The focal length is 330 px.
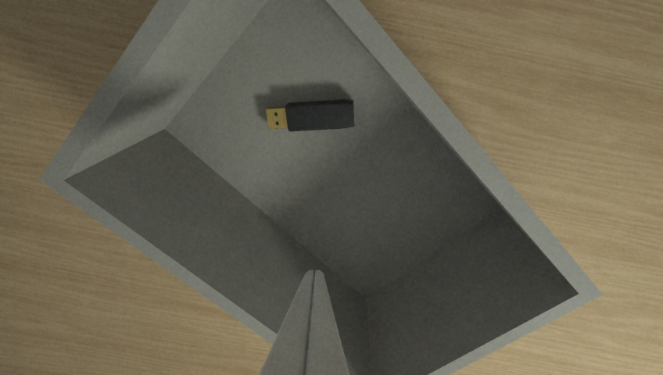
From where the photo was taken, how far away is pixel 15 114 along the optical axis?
207 mm

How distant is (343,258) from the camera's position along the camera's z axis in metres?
0.239

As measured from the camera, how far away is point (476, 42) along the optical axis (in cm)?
17.8

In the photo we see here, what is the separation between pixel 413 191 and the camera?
0.214 meters

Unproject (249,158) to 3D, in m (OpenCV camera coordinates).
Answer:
(-0.053, -0.018, 0.209)

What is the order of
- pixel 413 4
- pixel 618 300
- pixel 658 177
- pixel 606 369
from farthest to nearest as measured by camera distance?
pixel 606 369, pixel 618 300, pixel 658 177, pixel 413 4

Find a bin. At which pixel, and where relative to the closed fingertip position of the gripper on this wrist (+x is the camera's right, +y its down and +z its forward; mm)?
(314, 191), offset (-4, -33, 81)

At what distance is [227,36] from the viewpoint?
162 millimetres

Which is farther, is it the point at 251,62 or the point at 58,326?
the point at 58,326

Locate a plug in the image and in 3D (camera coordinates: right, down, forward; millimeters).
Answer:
(312,116), at (-11, -41, 186)

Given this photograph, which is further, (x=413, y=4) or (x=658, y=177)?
(x=658, y=177)

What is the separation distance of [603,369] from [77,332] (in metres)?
0.461

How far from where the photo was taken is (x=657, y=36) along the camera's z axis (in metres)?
0.172

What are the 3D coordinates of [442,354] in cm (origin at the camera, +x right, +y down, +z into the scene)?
(5.9, 8.8, 17.2)

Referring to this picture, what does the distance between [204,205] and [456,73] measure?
0.161m

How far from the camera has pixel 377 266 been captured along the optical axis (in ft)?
0.789

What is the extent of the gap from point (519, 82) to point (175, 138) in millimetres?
208

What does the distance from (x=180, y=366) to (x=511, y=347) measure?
0.296m

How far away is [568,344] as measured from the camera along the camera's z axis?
0.269 metres
